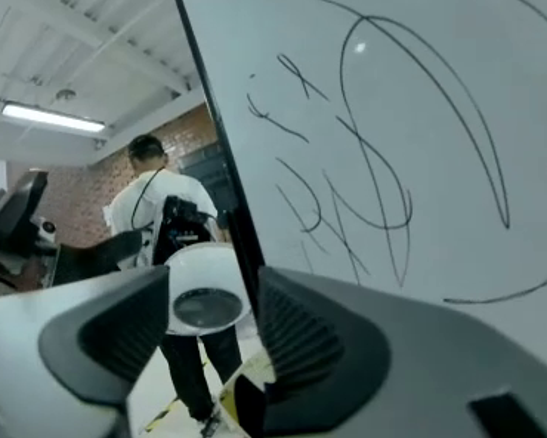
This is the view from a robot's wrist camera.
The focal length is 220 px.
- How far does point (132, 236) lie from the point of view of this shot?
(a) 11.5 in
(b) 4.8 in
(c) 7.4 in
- c
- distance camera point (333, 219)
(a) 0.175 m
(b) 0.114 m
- a
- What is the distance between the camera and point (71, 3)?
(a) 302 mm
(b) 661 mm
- b
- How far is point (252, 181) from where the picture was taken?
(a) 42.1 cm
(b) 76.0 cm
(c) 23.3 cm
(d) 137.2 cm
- c
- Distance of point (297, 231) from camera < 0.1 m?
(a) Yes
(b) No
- b
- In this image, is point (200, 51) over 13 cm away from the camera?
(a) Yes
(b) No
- a
